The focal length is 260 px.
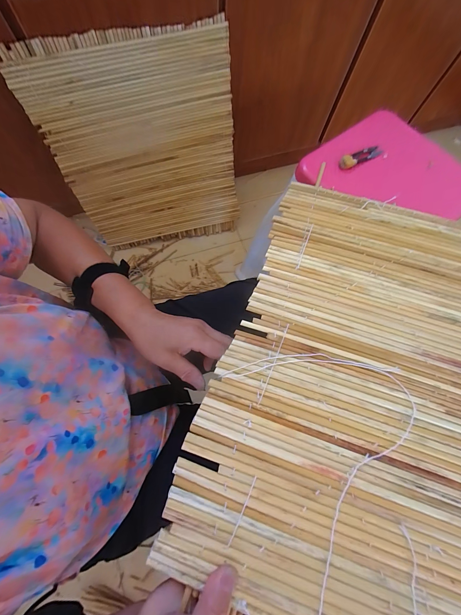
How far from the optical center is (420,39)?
30.07 inches

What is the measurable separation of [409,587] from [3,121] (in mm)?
917

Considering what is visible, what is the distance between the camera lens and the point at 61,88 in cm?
50.3

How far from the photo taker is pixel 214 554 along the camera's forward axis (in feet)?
0.669

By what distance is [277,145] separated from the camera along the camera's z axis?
887 millimetres

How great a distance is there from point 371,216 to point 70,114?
0.639 m

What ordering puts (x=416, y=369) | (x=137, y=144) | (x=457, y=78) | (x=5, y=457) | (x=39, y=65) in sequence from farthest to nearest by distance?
(x=457, y=78) → (x=137, y=144) → (x=39, y=65) → (x=416, y=369) → (x=5, y=457)

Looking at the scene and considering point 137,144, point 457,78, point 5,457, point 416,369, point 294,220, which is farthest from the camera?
point 457,78

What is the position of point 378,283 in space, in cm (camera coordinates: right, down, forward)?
(16.5, -2.7, 29.4)

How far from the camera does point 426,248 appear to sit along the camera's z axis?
313mm

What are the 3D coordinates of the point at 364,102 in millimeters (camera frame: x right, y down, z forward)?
(468, -720, 917)

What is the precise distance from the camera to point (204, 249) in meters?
0.896

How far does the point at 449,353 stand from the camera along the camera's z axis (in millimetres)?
267

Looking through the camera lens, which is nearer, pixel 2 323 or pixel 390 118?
pixel 2 323

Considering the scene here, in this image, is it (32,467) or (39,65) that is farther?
(39,65)

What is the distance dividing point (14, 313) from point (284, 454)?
0.275 m

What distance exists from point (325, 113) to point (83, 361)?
0.989m

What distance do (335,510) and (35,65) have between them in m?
0.805

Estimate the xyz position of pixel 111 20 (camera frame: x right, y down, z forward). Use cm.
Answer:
(-22.0, -52.6, 46.2)

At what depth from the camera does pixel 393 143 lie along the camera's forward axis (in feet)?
1.613

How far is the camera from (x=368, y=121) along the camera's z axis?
19.75 inches

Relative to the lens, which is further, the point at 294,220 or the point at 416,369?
the point at 294,220

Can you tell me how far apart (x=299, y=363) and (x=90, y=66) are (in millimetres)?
679
